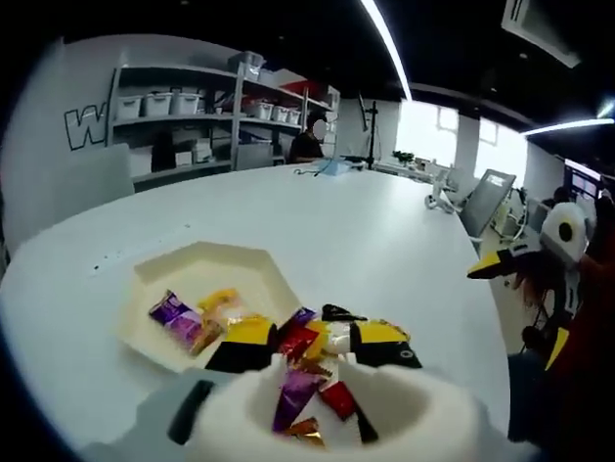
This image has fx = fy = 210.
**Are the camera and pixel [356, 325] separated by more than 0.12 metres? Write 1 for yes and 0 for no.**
0

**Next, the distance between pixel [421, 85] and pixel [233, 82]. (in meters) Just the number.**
4.09

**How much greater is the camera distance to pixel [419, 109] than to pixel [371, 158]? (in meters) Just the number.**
2.15

